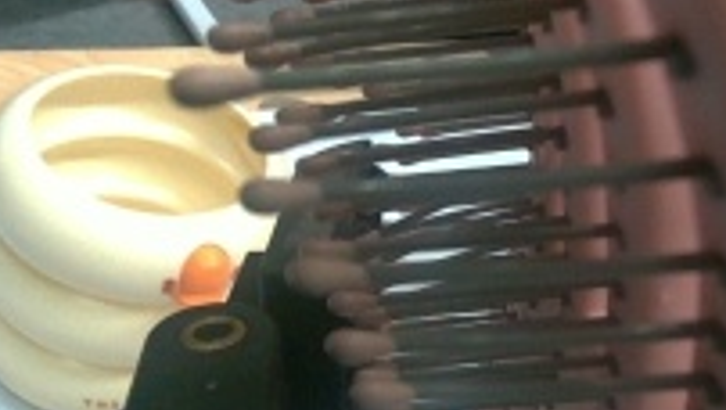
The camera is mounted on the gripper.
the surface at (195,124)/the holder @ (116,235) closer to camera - the holder @ (116,235)
